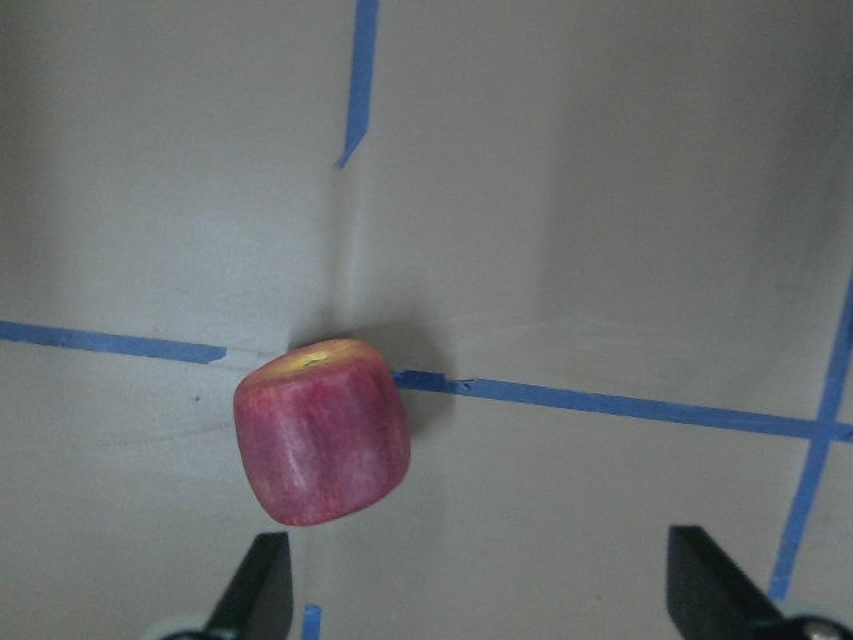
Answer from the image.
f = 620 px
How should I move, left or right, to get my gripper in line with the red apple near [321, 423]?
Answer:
Left
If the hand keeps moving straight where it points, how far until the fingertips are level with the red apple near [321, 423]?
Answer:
Roughly 9.1cm
